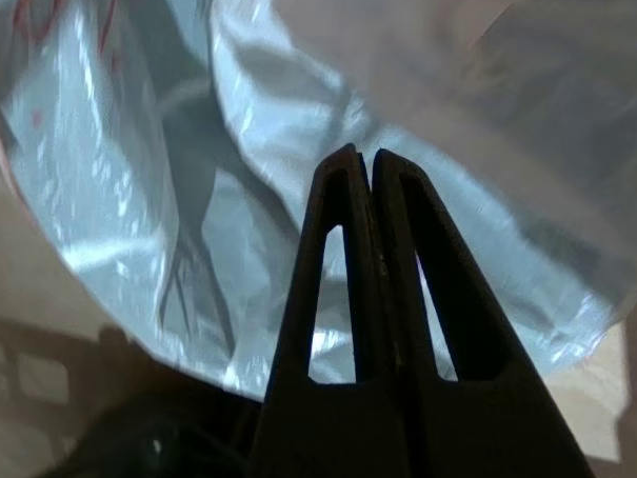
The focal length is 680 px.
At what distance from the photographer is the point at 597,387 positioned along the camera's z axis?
0.60 metres

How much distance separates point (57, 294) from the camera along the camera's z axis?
0.74 meters

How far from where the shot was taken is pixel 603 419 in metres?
0.62

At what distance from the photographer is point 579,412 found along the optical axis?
62.3 cm

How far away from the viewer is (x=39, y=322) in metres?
0.77

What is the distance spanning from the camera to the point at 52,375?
2.691ft

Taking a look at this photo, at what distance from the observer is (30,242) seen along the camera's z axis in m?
0.71

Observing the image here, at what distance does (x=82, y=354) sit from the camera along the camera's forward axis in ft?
2.56

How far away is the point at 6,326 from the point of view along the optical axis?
2.605ft
